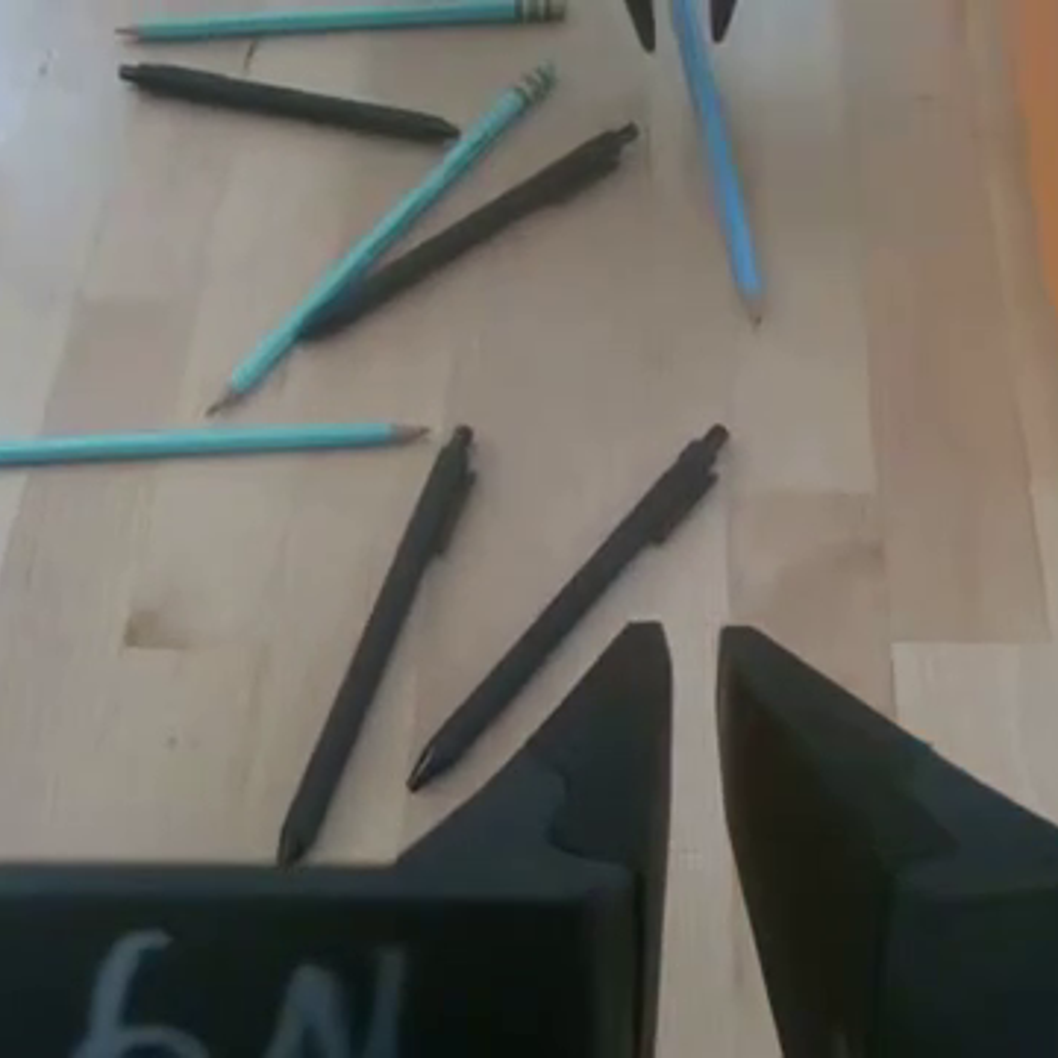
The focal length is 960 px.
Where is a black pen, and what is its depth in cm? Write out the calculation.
Pixel: (686, 483)
Edges: (413, 789), (727, 435)
Apparent span = sqrt((727 - 413)^2 + (789 - 435)^2) = 473 px
Actual span: about 14.5 cm
Distance = focal length * actual span / apparent span = 960 * 14.5 / 473 = 29.4 cm
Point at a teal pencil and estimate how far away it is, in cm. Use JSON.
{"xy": [333, 436], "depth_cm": 31.6}
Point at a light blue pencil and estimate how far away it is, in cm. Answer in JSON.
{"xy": [530, 89], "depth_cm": 37.1}
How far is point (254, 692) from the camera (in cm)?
28.7
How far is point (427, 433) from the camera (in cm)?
31.8
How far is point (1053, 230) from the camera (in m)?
0.337
